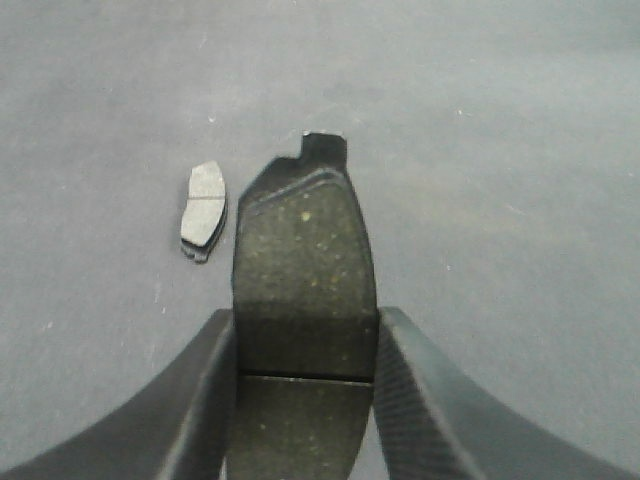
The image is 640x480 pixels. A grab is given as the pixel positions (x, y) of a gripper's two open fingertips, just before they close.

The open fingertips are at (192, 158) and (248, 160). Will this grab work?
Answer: No

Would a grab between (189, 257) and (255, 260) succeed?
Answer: No

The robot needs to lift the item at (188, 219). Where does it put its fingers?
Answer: [[176, 208], [239, 208]]

